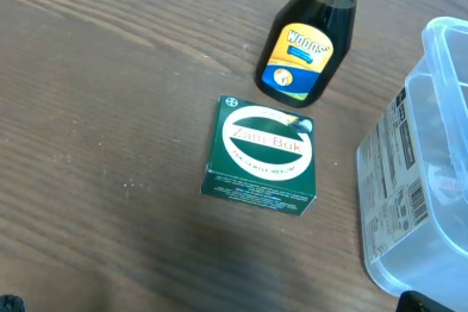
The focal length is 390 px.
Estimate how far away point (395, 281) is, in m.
0.207
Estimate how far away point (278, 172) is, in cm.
22.4
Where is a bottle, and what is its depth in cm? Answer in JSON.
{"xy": [306, 49], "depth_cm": 25.2}
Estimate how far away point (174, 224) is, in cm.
22.1
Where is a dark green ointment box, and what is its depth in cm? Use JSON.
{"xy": [261, 164], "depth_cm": 22.4}
